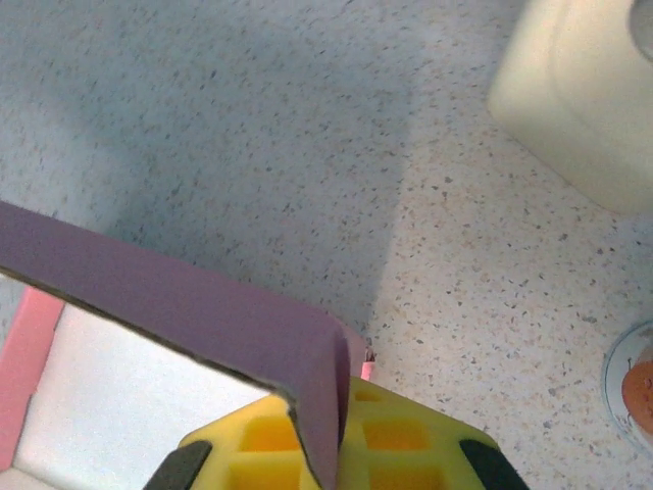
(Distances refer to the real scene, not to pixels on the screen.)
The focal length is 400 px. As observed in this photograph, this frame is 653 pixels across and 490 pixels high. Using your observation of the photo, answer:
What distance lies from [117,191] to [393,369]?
0.208 metres

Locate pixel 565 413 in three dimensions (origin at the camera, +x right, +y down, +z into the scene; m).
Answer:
(0.126, 0.087, 0.210)

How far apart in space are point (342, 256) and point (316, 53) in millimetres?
136

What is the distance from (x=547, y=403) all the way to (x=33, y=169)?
35.4 centimetres

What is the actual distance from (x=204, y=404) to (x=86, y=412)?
0.248 ft

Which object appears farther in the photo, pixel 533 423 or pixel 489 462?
pixel 533 423

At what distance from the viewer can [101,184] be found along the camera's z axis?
26.4 centimetres

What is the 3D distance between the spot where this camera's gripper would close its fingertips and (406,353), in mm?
140

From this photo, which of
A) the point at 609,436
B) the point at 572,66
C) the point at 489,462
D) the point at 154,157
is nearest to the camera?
the point at 489,462

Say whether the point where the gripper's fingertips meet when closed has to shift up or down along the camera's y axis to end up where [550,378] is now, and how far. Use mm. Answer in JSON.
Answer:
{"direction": "down", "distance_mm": 35}

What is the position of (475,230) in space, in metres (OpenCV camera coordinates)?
(0.086, -0.011, 0.231)

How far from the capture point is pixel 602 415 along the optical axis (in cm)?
20.8

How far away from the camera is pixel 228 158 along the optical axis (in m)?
0.257

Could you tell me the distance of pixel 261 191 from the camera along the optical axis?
0.821ft

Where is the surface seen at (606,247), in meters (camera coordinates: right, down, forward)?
(0.156, -0.001, 0.221)

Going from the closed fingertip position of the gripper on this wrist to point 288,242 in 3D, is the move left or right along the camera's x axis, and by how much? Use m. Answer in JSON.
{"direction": "left", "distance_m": 0.025}

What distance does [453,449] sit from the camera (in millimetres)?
60

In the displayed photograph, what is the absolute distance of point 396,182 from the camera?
0.241 meters

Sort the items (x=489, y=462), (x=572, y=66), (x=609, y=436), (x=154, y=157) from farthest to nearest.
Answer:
(x=154, y=157)
(x=609, y=436)
(x=572, y=66)
(x=489, y=462)

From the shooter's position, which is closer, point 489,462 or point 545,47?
point 489,462

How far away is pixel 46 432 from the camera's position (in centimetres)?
24.0

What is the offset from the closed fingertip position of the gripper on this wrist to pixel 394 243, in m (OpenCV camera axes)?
(0.038, -0.038, 0.142)

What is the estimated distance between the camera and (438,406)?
21.8cm

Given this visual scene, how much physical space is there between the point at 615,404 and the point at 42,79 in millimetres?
413

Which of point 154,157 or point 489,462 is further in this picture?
point 154,157

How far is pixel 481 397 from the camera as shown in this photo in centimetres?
21.6

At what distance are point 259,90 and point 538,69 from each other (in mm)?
164
